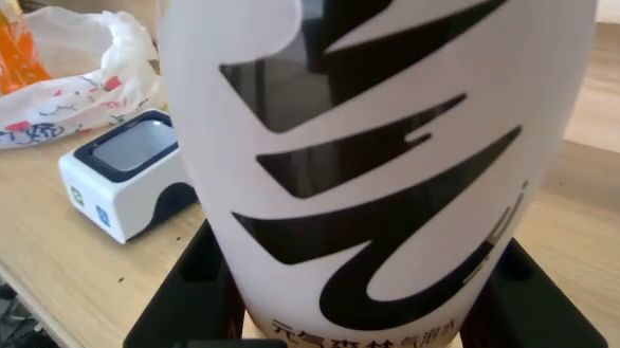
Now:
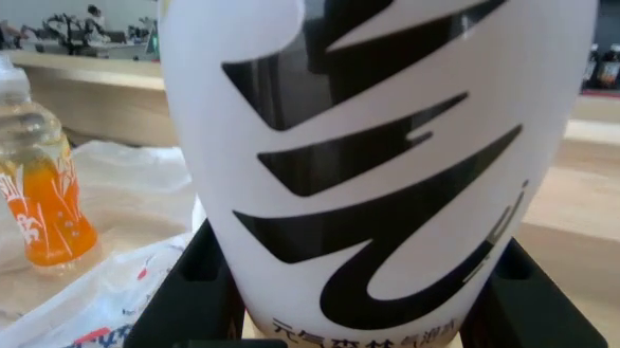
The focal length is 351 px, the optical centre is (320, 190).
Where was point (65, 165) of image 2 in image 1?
[16, 17]
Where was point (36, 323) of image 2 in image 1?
out of view
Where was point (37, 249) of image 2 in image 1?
[5, 83]
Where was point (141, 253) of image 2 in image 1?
[61, 81]
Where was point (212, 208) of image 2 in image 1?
on the gripper
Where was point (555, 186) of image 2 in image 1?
hidden
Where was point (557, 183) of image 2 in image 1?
hidden
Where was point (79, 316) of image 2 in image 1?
[12, 114]
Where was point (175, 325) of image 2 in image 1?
on the gripper
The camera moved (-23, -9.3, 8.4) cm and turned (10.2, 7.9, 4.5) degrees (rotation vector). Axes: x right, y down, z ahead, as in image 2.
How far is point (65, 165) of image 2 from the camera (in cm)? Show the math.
Match in image 1: (16, 17)
Lens distortion: small
Corrected for the turn = (16, 17) rotated by (-10.2, -7.9, -4.5) degrees = (-66, 98)
Parallax in x = -66 - 65 = -131 px
Pixels from centre = -66 - 320 = -386 px
Depth = (focal length * move right - pixels from centre * move ahead) / parallax = (351 * (-23) - (-386) * 8.4) / (-131) = (-8073 - (-3242.4)) / (-131) = -4830.6 / (-131) = 36.9 cm
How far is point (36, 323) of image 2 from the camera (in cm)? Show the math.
Match in image 1: out of view, so can't triangulate
Depth: about 27.4 cm
